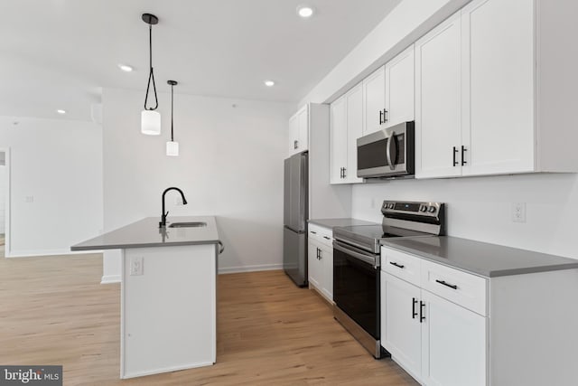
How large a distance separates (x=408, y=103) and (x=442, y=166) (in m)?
0.62

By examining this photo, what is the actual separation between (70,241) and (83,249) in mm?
5165

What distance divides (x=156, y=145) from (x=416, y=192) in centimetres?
349

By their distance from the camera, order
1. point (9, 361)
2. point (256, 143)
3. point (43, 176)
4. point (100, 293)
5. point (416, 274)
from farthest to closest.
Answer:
point (43, 176) > point (256, 143) > point (100, 293) > point (9, 361) > point (416, 274)

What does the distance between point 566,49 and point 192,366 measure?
2.92m

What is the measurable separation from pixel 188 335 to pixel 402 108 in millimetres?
2367

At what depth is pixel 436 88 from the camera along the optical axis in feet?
6.81

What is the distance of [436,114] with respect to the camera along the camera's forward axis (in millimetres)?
2082

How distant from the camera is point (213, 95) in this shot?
447 centimetres

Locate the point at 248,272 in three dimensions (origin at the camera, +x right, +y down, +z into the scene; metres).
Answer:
(-0.61, 1.21, 4.59)

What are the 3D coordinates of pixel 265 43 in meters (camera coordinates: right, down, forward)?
(-0.23, -1.45, 2.93)

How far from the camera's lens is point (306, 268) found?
3.84 m

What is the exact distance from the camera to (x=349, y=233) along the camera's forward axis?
2.60 metres

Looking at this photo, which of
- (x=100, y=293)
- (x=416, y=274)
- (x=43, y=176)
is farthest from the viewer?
(x=43, y=176)

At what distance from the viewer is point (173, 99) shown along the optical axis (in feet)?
14.3

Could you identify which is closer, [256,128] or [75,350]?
[75,350]

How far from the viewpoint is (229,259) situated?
15.0ft

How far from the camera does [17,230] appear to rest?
18.6ft

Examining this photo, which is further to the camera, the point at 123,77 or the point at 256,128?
the point at 256,128

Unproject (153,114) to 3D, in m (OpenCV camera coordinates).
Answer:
(-1.11, -0.65, 2.48)

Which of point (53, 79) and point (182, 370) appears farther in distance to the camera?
point (53, 79)

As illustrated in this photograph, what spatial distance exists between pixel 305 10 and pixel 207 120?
101 inches

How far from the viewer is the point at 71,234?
5930mm
